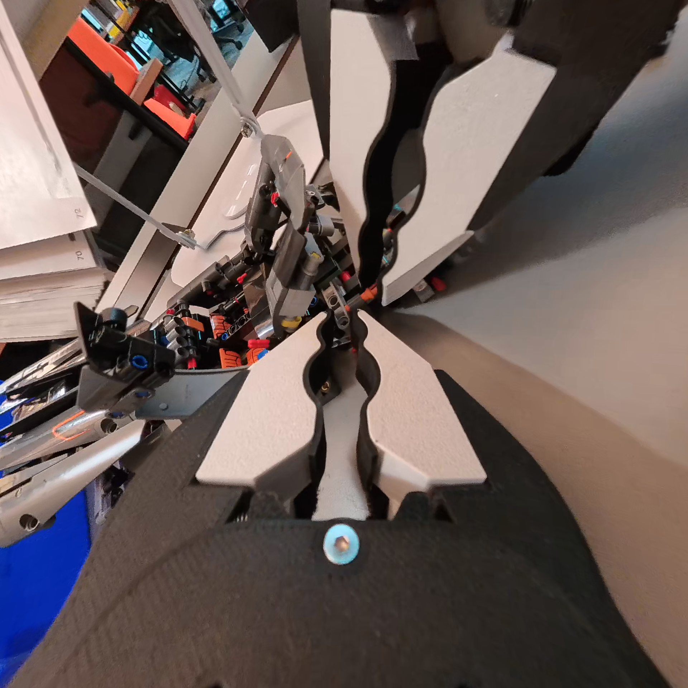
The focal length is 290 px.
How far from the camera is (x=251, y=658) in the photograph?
0.038 m

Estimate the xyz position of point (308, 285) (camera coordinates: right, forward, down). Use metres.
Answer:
(-0.015, 0.124, -0.025)

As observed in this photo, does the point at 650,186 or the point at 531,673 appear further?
the point at 650,186

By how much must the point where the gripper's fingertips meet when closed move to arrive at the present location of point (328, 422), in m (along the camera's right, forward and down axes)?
(-0.009, 0.014, 0.061)

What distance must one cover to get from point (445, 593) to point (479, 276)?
137 mm

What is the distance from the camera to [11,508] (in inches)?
5.79

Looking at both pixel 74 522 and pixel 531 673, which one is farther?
pixel 74 522

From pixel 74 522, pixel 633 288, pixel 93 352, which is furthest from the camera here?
pixel 74 522

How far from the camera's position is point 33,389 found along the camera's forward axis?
0.166 meters

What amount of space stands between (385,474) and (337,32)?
0.123 meters

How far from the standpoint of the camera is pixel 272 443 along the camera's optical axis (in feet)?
0.233

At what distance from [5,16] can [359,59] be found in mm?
118

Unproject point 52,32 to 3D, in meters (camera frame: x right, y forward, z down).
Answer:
(-0.153, 0.152, -0.164)

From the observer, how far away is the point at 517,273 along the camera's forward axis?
0.453 ft

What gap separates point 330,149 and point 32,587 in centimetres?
34.0

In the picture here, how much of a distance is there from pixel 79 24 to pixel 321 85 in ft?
5.678

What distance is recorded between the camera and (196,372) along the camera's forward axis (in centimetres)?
13.7

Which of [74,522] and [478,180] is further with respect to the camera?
[74,522]

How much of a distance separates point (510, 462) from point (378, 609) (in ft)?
0.140

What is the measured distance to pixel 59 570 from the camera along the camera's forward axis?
8.75 inches

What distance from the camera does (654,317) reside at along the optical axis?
0.107 meters

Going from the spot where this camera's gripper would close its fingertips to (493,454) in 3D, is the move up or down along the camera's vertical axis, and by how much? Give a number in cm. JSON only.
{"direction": "down", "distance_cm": 4.2}

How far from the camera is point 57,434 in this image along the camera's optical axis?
153 millimetres

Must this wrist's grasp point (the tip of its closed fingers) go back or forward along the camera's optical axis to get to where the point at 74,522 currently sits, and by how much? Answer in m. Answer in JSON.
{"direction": "forward", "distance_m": 0.106}

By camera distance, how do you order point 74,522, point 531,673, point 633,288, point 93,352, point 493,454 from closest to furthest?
1. point 531,673
2. point 493,454
3. point 93,352
4. point 633,288
5. point 74,522

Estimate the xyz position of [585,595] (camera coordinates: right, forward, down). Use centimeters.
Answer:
(3.9, 4.7, 4.0)

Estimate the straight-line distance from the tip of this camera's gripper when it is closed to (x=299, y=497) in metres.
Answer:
0.101
